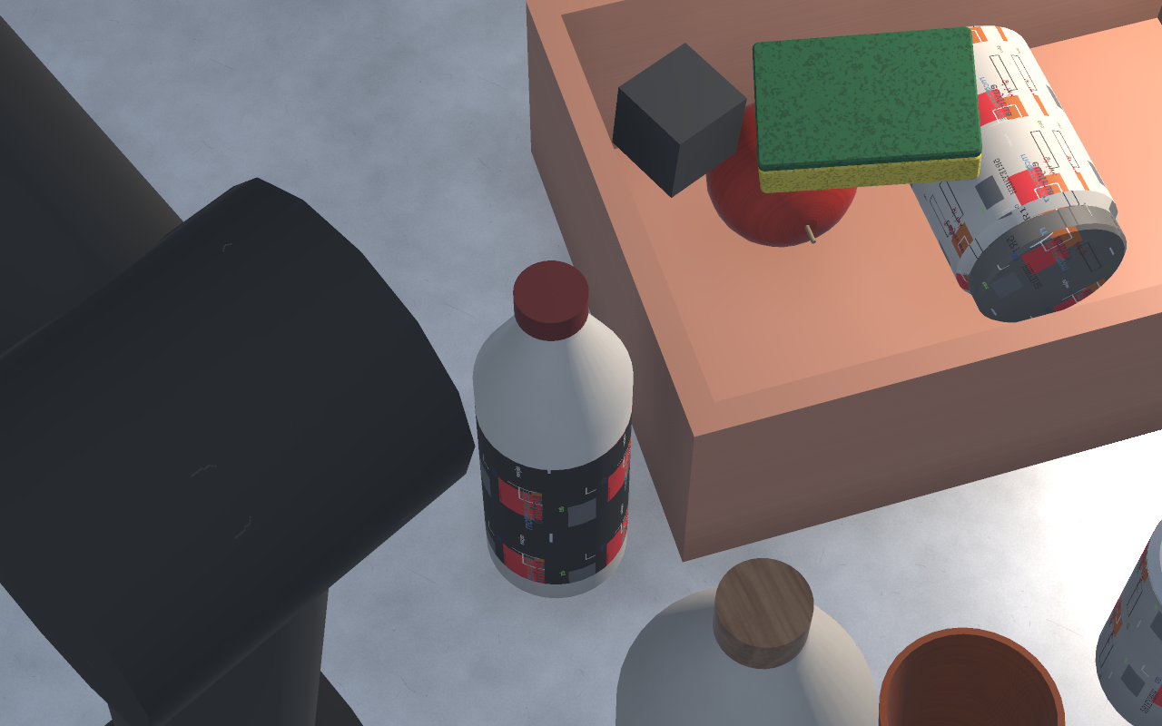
What's the camera depth reading for point (533, 665)?
[a] 93.6 cm
[b] 43.5 cm
-> a
So how far away from us is the jar at (1024, 196) in this picture?
[a] 24.8 cm
[b] 97.2 cm
[c] 49.1 cm
[d] 12.5 cm
-> b
Tell me: the bottle at (554, 437) or the cube at (678, 119), which is nearer the camera?
[a] the bottle
[b] the cube
-> a
Could you estimate how far the sponge at (866, 110) is from the camera?
[a] 360.7 cm
[b] 149.7 cm
[c] 232.4 cm
[d] 96.4 cm
-> d
